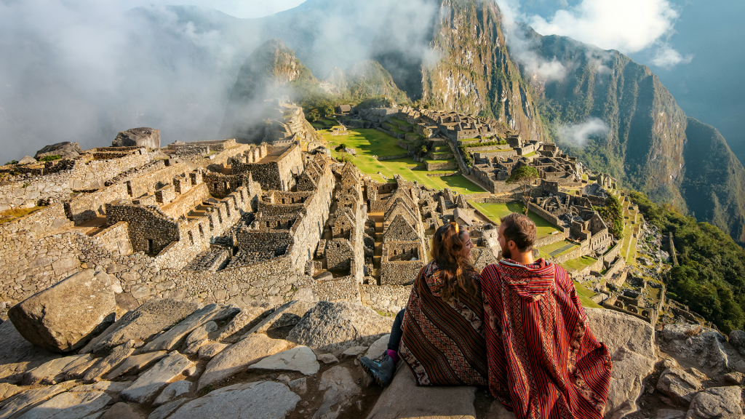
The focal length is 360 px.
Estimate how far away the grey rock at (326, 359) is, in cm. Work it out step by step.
Edge pixels: (317, 359), (337, 358)
Physical size: about 31.5 cm
Size in the image = sqrt((337 - 317)^2 + (359 - 358)^2) = 20 px
Depth = focal length * physical size / size in the image = 360 * 31.5 / 20 = 567.0 cm
